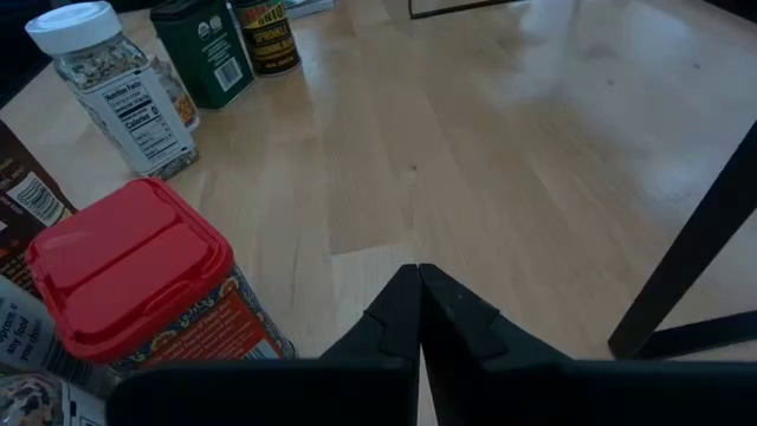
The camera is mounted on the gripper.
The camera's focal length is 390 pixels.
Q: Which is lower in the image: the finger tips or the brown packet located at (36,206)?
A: The finger tips.
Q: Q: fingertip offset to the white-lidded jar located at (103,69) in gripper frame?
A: 172 mm to the left; 57 mm up; 140 mm forward.
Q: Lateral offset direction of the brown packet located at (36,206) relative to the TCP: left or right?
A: Left.
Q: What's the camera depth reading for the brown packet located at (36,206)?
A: About 196 mm.
